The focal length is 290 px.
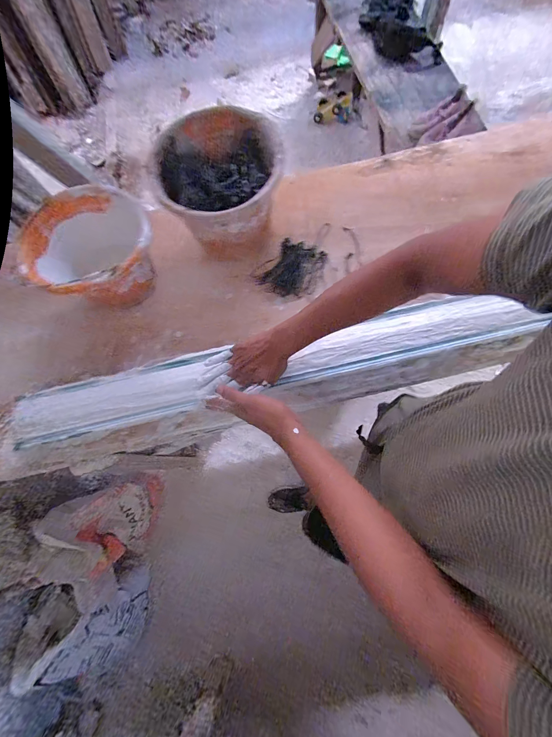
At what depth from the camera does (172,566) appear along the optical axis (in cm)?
125.7

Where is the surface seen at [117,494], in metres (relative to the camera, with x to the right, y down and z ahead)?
(-0.613, 0.486, 1.128)

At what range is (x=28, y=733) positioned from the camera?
0.916m

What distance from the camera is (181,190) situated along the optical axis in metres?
0.583

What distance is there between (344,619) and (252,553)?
0.467 meters

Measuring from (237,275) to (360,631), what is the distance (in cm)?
147.5

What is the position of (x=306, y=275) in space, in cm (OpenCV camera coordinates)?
(7.1, -21.9, 69.1)

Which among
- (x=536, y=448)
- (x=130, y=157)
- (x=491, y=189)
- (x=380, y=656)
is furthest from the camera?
(x=130, y=157)

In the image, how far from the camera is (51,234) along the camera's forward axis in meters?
0.618

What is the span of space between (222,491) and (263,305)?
1030 mm

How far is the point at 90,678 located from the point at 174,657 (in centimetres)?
29.3

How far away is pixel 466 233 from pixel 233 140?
579 mm

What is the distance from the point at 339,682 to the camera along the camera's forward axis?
113.7cm

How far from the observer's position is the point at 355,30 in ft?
4.352

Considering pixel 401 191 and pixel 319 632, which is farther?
pixel 319 632

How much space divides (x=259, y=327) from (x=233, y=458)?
89.5 cm

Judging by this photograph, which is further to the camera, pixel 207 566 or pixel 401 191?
pixel 207 566

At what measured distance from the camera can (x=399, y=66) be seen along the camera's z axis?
4.220 feet

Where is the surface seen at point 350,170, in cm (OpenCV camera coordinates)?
(19.9, -52.8, 77.8)

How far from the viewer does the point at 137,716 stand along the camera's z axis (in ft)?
3.681

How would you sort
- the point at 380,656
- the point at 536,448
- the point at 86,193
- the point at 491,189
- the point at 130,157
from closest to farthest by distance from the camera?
the point at 536,448 < the point at 86,193 < the point at 491,189 < the point at 380,656 < the point at 130,157

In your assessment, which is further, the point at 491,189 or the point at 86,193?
the point at 491,189

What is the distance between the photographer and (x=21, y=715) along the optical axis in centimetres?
91.7
